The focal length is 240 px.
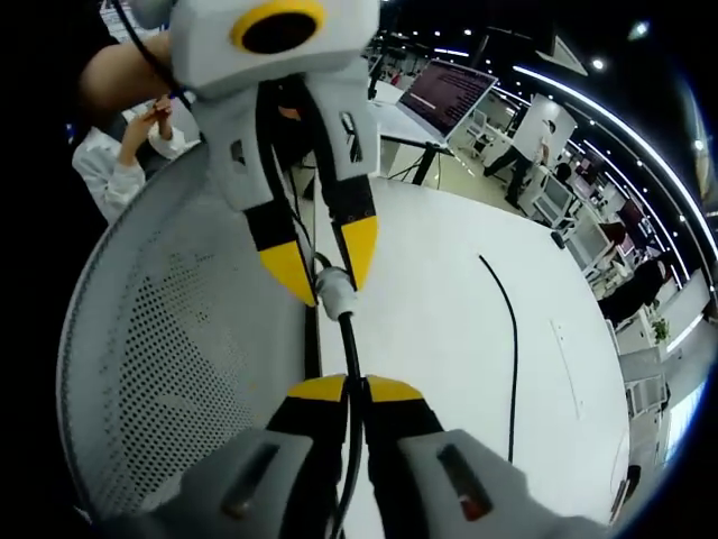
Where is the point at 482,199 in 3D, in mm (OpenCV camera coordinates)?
(1669, -973, 2753)

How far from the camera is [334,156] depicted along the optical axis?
101 millimetres

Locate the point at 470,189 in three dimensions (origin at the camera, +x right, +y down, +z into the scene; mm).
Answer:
(1526, -1125, 2823)

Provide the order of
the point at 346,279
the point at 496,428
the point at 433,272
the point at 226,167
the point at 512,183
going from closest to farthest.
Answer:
the point at 226,167 → the point at 346,279 → the point at 496,428 → the point at 433,272 → the point at 512,183

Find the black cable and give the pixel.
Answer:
(349,349)

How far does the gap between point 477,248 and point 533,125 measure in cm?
367.3

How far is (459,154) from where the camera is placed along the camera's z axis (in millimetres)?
3794

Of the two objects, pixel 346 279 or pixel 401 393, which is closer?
pixel 401 393

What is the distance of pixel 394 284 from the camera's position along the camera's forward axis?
386mm

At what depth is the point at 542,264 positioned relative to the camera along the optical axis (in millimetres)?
610

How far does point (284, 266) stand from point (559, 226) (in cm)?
320.1

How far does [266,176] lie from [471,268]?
47.5 cm

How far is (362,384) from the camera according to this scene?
0.11m

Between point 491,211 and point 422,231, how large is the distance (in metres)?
0.40

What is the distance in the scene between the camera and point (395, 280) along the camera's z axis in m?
0.39

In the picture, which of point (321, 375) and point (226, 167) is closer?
point (226, 167)

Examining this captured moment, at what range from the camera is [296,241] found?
0.11 m

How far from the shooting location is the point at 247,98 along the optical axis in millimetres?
75
